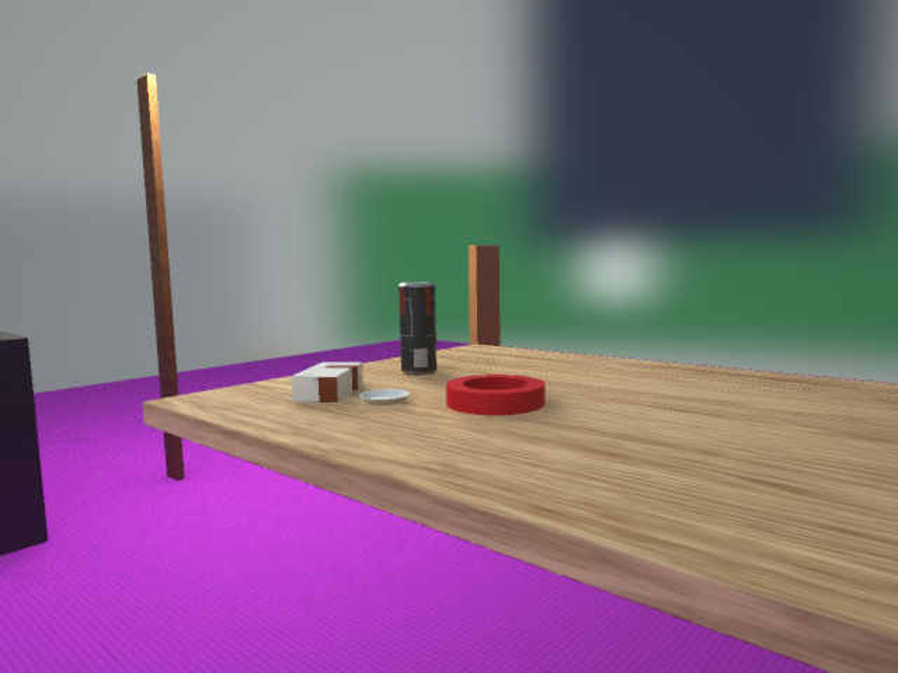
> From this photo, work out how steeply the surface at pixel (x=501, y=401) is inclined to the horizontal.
89 degrees.
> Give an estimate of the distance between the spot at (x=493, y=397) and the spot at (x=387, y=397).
15.3 centimeters.
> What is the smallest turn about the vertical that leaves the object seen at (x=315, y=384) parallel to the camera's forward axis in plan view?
9 degrees.
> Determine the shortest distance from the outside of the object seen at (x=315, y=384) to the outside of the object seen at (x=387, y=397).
2.5 centimeters.
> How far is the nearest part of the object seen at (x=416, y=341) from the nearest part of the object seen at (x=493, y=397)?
15.4 centimeters.
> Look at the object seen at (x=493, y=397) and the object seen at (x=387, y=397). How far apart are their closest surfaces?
4.6 centimeters.
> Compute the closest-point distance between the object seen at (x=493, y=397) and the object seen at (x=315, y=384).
13.0 centimeters.
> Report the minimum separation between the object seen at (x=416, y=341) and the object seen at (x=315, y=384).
9.1 centimeters.
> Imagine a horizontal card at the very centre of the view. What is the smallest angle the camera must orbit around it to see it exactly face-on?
83 degrees.
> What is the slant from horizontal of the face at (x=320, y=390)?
90 degrees.
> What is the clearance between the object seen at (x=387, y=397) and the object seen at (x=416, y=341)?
14.0 centimeters.
